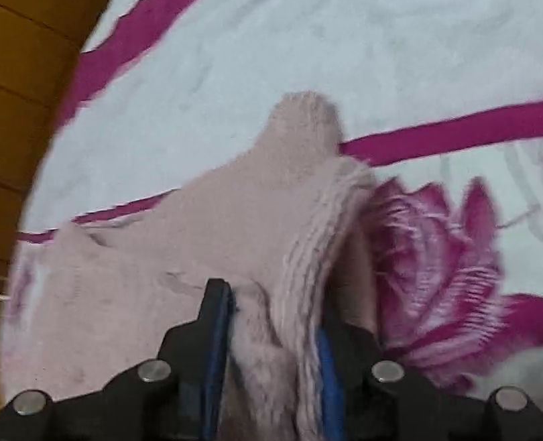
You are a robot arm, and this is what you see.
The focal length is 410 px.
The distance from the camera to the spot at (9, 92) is 1.572 meters.
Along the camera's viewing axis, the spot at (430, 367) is 0.108 meters out.
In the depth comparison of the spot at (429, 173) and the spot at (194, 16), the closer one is the spot at (429, 173).
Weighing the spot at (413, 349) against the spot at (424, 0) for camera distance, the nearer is the spot at (413, 349).
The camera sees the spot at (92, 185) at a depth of 0.374 meters.
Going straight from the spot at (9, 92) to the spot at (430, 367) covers 2.035 meters.
